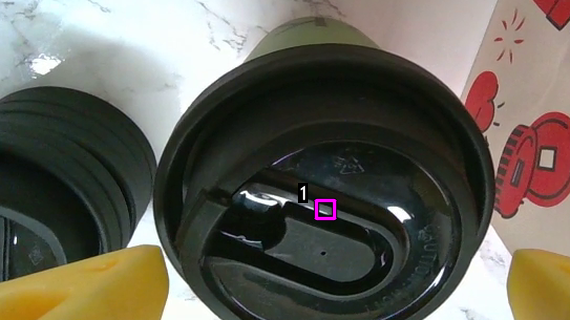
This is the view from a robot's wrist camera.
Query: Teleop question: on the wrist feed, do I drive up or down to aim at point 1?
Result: up
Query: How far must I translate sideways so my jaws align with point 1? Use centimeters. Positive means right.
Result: -0.3
